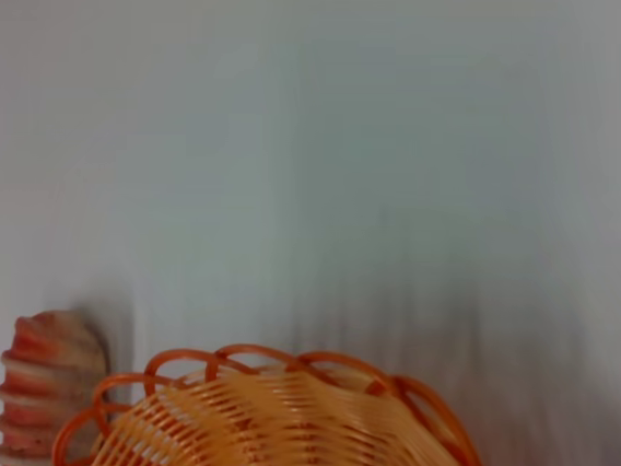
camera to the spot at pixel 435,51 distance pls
Maybe 9.5 in.
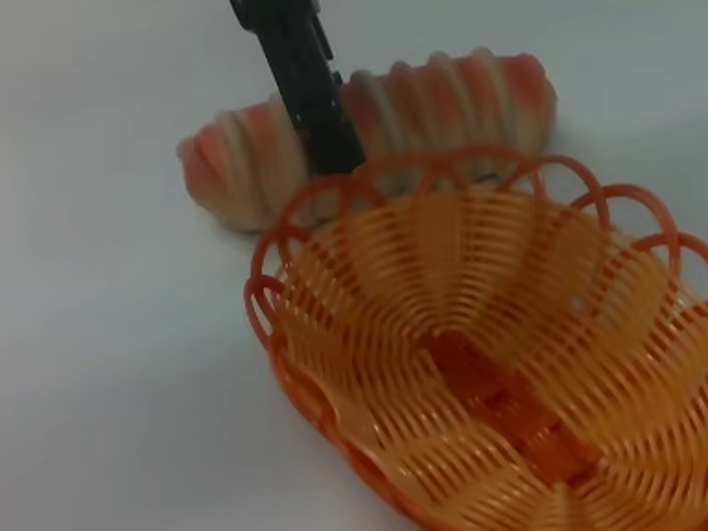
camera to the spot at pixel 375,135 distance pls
Maybe 16.2 in.
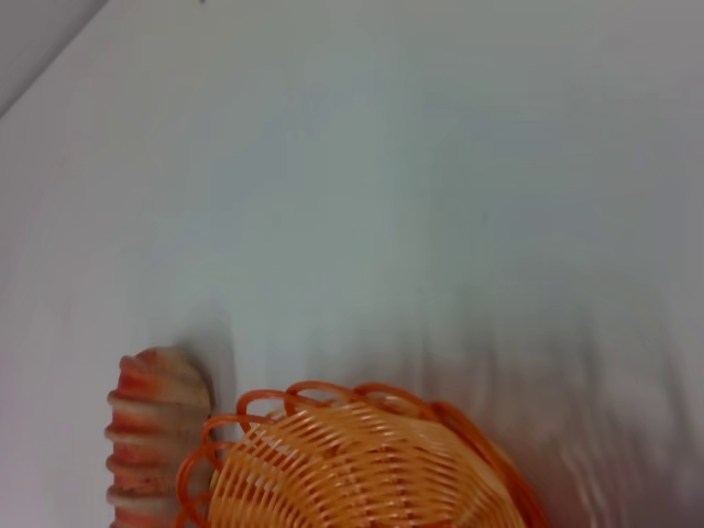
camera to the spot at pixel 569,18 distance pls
Maybe 8.3 in.
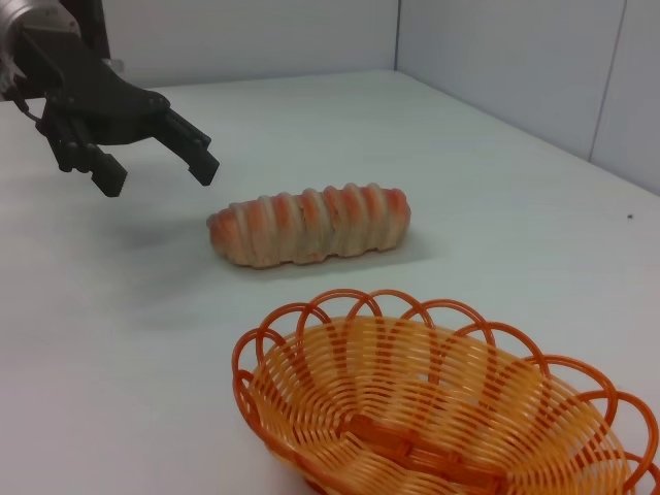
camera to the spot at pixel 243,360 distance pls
Maybe 13.6 in.
